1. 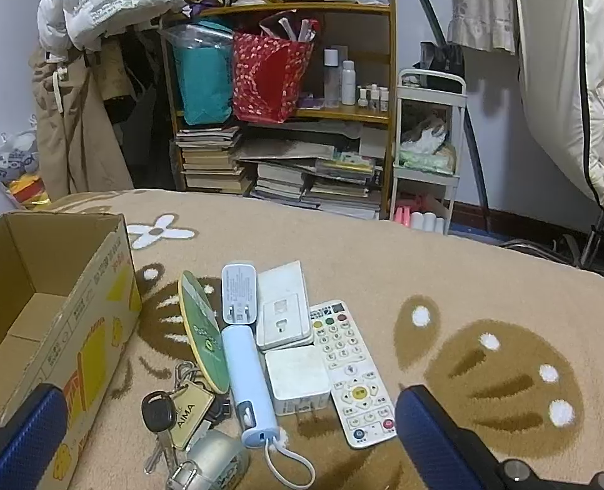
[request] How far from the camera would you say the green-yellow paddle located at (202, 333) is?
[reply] 30.5 cm
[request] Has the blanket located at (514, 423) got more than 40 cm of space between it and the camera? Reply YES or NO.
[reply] NO
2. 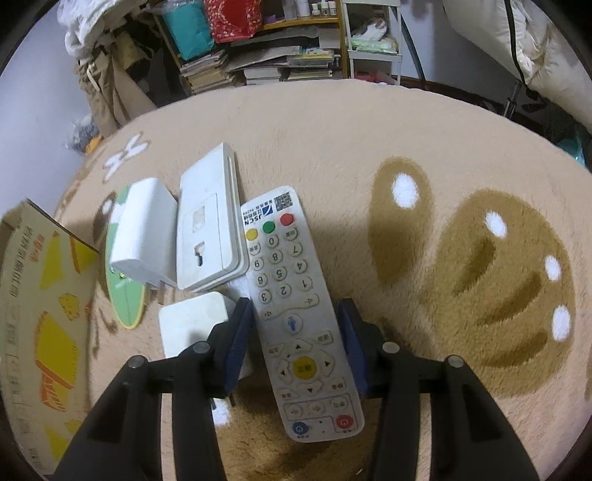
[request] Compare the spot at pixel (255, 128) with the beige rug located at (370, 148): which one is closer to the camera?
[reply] the beige rug located at (370, 148)
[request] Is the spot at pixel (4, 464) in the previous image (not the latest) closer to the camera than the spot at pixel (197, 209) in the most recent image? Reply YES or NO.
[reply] YES
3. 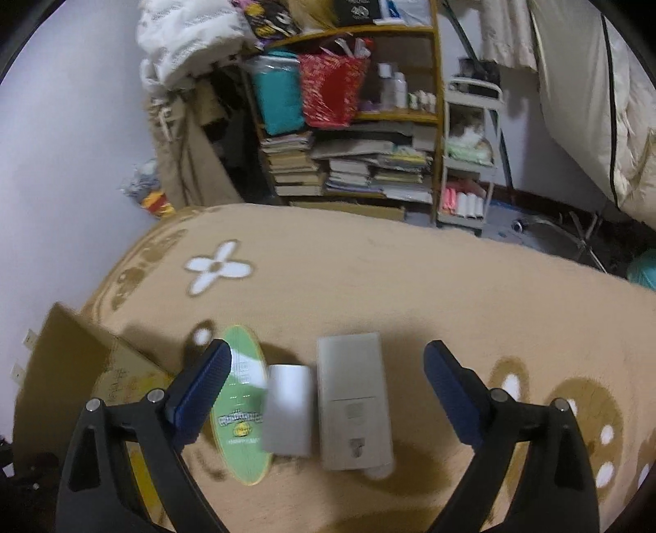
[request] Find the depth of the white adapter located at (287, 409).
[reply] 13.7 cm
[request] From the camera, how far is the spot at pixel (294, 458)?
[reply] 15.1 cm
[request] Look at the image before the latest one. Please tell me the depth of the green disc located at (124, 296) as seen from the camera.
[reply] 13.8 cm
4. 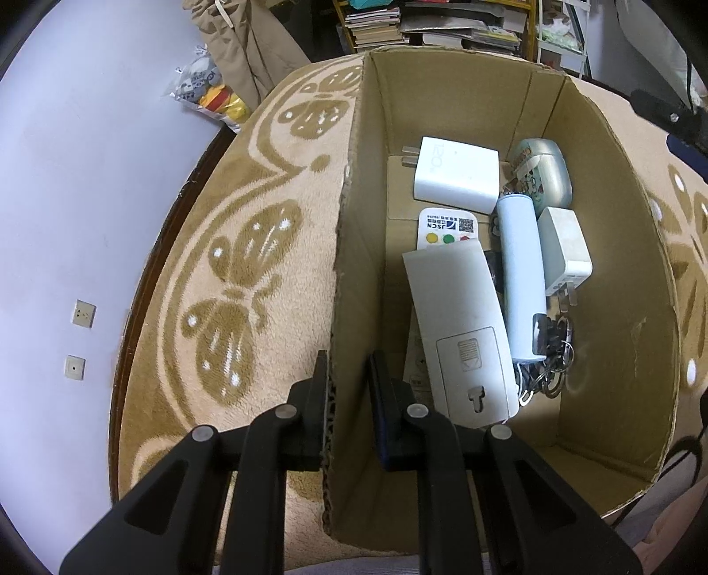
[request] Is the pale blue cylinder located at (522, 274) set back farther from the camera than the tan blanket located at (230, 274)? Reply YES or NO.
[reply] NO
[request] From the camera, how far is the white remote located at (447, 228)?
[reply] 16.8 cm
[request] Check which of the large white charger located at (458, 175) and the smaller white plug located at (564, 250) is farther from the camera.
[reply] the large white charger
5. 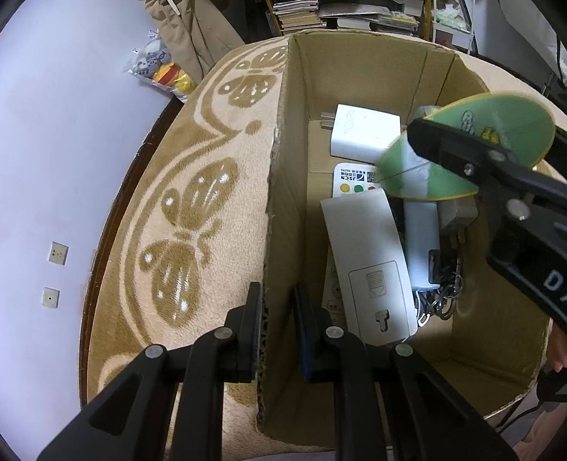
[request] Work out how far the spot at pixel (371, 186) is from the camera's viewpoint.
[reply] 16.8 cm
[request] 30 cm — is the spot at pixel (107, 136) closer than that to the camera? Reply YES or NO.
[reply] NO
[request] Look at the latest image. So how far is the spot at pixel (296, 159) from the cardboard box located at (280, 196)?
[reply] 5.3 cm
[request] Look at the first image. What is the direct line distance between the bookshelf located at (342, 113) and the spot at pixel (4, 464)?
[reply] 110.9 cm
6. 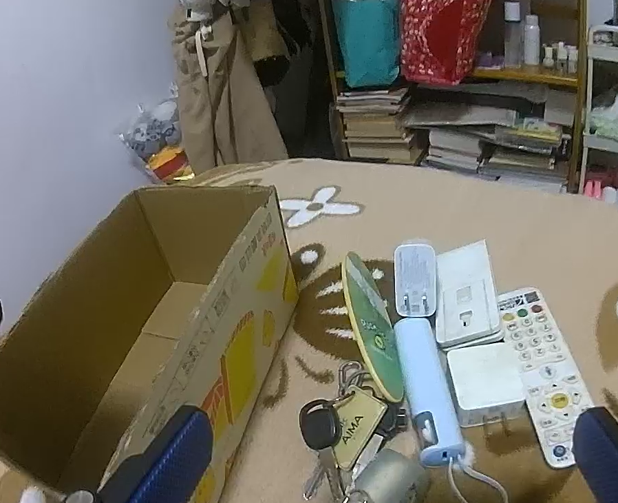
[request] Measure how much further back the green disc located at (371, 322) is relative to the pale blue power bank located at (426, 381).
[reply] 4.4 cm
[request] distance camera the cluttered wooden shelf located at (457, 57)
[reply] 87.2 cm
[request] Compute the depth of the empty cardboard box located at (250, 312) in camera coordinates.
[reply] 27.7 cm
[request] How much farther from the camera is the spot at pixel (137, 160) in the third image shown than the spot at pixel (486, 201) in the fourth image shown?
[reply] 68.9 cm
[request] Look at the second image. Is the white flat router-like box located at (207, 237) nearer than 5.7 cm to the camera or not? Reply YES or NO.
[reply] NO
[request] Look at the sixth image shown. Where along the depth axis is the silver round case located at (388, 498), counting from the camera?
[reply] 17.2 cm
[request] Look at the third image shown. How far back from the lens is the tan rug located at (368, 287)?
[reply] 25.0 cm
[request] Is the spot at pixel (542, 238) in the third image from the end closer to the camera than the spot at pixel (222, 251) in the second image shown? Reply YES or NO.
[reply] NO
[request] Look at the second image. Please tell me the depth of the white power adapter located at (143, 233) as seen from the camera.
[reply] 11.0 cm
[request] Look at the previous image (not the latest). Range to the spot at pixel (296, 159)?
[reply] 13.7 cm
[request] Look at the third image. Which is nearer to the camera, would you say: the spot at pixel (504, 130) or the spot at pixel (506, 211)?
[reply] the spot at pixel (504, 130)
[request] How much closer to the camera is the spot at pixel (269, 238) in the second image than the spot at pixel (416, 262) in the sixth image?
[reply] 16.3 cm
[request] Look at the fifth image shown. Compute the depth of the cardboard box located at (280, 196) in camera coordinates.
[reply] 9.5 cm
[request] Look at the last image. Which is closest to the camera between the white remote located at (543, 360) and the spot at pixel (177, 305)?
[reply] the white remote located at (543, 360)
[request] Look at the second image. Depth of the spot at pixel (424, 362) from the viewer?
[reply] 6.8 cm
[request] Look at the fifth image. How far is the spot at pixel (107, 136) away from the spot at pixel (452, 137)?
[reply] 111.5 cm
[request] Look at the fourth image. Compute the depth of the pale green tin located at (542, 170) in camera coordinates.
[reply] 13.5 cm
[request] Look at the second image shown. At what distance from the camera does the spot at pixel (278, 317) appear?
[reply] 10.9 cm
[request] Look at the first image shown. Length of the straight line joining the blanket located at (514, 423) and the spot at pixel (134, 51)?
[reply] 135.8 cm
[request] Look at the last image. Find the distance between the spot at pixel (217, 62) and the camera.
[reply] 108.4 cm
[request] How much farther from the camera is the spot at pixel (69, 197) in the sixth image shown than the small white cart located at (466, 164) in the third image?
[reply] 47.5 cm
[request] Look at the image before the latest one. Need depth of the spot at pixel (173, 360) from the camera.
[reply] 6.4 cm
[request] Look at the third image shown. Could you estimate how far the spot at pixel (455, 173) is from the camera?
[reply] 86.4 cm
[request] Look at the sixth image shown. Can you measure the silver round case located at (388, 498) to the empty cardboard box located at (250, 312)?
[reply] 14.8 cm
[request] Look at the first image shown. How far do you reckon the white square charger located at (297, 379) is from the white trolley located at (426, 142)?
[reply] 94.0 cm
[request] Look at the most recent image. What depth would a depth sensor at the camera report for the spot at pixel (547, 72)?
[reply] 87.2 cm
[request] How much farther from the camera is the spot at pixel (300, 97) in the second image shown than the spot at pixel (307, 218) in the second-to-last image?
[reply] 2.9 cm
